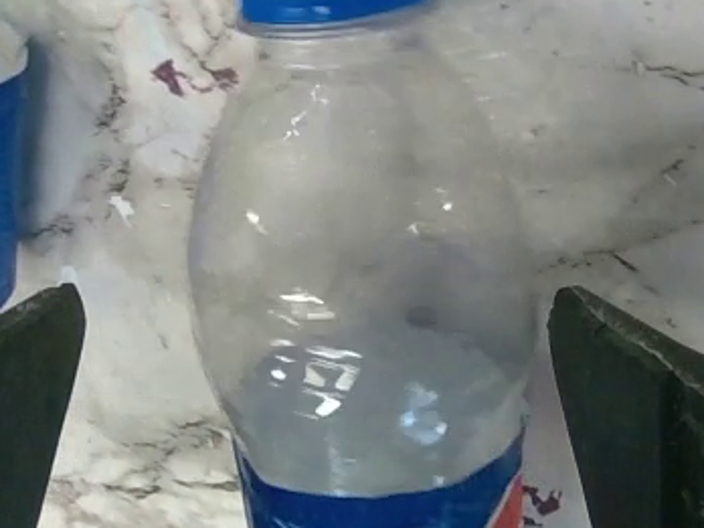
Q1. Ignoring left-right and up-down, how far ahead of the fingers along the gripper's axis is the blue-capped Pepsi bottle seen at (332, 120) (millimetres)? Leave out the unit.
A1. 13

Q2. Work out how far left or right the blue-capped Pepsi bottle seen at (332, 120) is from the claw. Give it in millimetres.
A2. right: 4

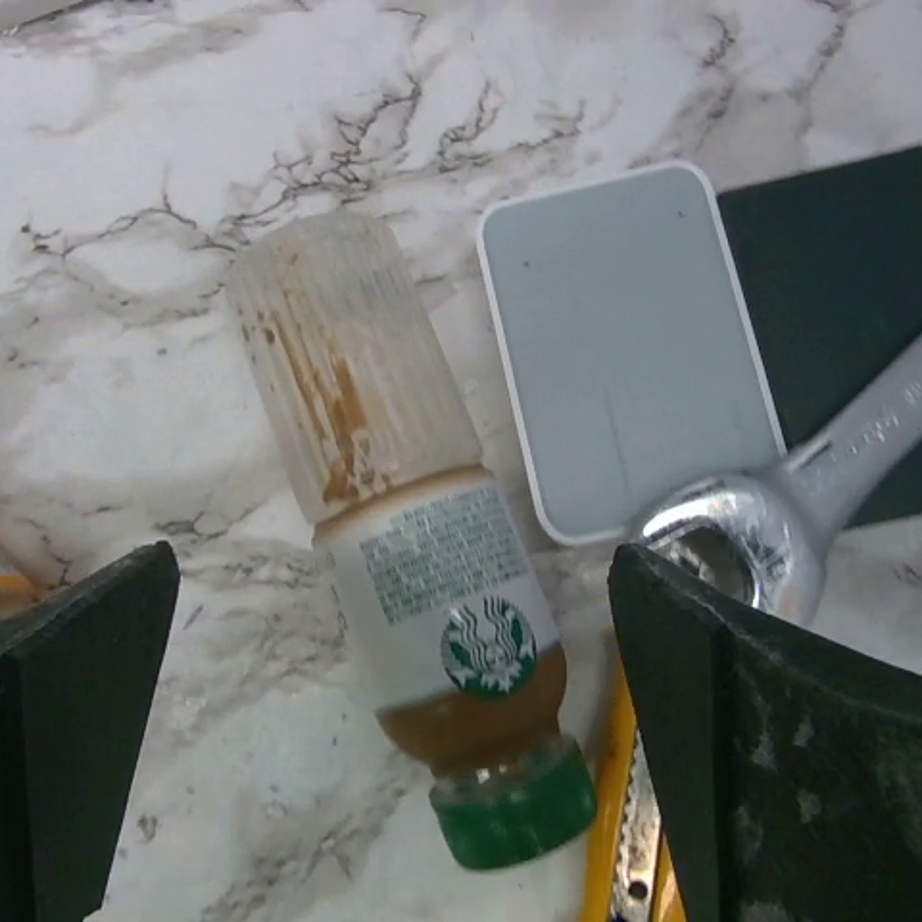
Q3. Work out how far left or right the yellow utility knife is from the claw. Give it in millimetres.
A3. right: 61

